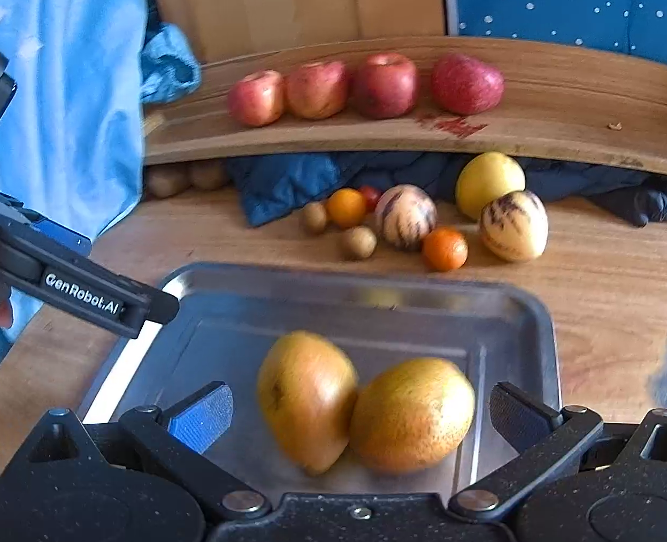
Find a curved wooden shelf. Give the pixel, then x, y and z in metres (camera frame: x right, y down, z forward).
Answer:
(570, 145), at (0.197, -0.108, 0.281)

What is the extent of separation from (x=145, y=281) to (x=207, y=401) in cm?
28.0

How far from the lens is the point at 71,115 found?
0.360m

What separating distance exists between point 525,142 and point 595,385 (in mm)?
202

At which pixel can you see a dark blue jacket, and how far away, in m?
(292, 183), 0.371 m

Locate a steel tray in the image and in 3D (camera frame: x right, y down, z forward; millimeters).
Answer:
[356,282], at (16, 8, 281)

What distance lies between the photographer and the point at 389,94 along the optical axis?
331mm

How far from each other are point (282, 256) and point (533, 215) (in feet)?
0.671

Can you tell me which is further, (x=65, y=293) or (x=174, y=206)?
(x=174, y=206)

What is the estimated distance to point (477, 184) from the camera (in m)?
0.303

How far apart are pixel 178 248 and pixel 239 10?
0.952ft

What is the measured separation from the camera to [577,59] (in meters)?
0.304

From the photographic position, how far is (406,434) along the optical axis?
0.520 ft

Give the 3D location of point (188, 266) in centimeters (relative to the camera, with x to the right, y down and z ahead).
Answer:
(-12.4, -0.5, 32.7)

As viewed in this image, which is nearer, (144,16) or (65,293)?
(65,293)

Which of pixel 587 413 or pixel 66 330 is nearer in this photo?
pixel 587 413

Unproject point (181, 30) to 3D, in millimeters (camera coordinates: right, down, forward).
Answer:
(-200, -309, 421)

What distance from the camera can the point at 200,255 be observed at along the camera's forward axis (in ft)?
1.192

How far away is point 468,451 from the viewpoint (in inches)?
7.36

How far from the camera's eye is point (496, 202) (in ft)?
0.889

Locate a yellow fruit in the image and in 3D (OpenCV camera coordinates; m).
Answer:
(490, 183), at (0.123, -0.071, 0.294)
